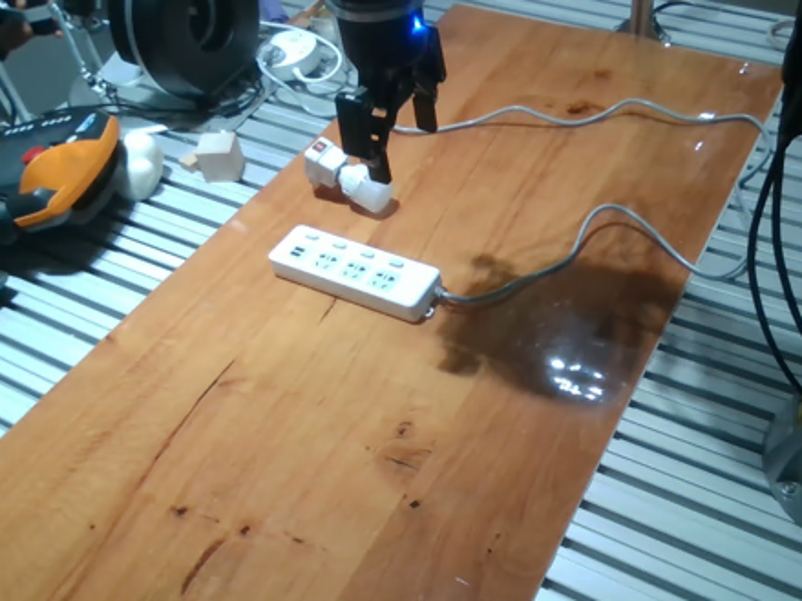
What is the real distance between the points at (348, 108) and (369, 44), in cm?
5.8
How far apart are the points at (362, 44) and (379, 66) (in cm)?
2.3
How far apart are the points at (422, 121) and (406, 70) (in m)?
0.089
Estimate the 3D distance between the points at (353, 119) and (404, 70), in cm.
7.6
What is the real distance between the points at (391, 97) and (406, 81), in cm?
3.2
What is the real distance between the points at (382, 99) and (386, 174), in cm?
7.5
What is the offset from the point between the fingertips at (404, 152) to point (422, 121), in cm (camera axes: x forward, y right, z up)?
1.8, 1.6, 3.6
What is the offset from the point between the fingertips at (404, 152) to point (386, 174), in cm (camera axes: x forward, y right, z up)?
-4.0, -1.2, -2.9
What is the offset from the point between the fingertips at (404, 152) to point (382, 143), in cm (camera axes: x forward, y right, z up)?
-6.6, -1.2, -0.5
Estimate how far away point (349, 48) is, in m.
0.730
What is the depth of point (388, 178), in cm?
80.9
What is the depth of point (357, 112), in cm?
73.2
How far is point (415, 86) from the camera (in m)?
0.816
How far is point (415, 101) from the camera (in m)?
0.848
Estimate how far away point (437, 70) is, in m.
0.829
